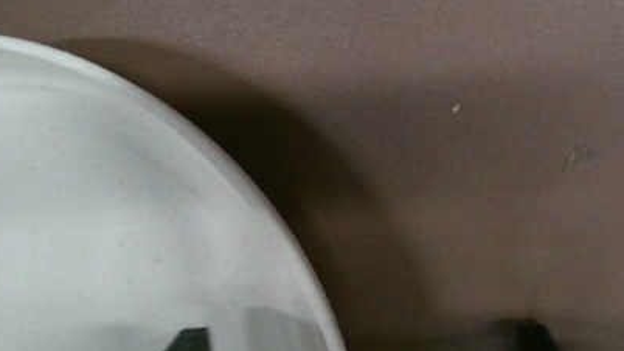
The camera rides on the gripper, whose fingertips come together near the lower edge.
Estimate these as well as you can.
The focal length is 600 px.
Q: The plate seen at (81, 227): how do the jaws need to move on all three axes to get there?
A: The hand-frame displacement from the fingertips to the plate seen at (81, 227) is 0.079 metres left, 0.031 metres up and 0.006 metres forward.
